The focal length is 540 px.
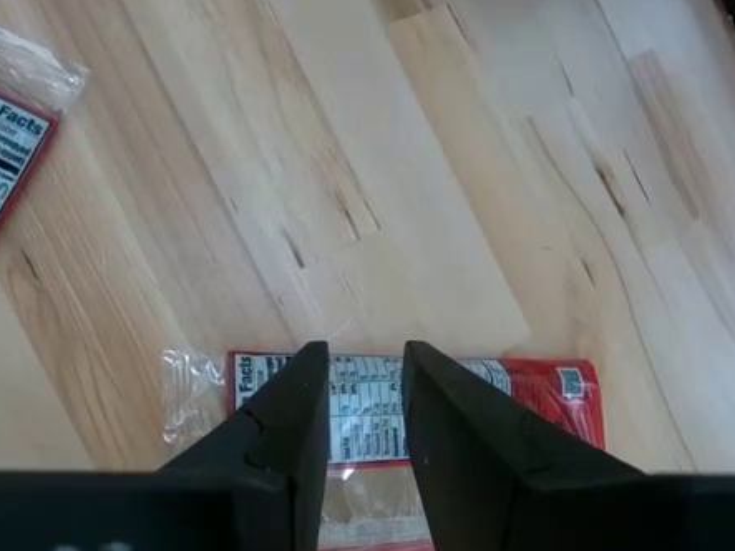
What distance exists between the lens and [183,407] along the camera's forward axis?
174 millimetres

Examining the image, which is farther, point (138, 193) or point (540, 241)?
point (540, 241)

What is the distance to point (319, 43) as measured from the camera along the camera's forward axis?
0.722ft

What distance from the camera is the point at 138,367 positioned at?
170mm

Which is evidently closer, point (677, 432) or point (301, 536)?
point (301, 536)

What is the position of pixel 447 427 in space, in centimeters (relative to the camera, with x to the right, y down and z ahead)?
(1.2, 2.3, 8.4)

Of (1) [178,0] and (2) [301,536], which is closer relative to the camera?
(2) [301,536]

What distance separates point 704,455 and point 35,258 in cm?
29.7

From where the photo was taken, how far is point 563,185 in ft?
0.858

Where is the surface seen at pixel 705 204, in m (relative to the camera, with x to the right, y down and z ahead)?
(0.178, -0.037, 0.302)

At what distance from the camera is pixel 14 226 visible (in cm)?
16.1

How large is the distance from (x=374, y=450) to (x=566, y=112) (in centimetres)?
18.6

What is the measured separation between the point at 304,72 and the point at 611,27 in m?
0.182

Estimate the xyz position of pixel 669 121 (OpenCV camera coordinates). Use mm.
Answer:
(160, -82, 303)

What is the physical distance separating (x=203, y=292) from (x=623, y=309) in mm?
193

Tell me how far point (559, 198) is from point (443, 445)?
0.200 metres

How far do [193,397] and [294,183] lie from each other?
0.284ft

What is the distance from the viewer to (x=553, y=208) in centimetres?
25.6

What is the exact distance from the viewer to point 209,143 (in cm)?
19.3

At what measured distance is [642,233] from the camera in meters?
0.278

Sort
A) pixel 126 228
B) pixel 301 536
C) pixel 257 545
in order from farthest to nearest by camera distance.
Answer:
pixel 126 228
pixel 301 536
pixel 257 545

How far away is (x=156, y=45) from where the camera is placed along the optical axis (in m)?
0.191

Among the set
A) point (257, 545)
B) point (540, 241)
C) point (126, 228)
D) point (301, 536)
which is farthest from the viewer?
point (540, 241)
